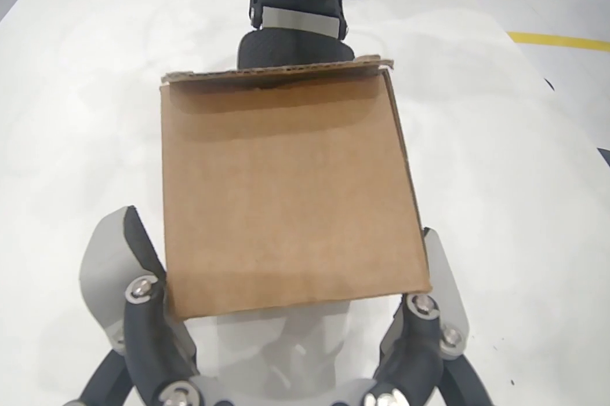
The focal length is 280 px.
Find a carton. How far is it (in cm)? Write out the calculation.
Pixel: (289, 200)
Edges: (163, 197), (410, 170)
Apparent span = √((410 - 163)² + (197 - 170)²) = 248 px
True span ≈ 8.6 cm
Depth = focal length · true span / apparent span = 280 · 8.6 / 248 = 9.7 cm
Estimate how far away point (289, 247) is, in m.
0.087
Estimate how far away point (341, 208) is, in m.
0.090
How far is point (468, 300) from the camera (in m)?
0.163
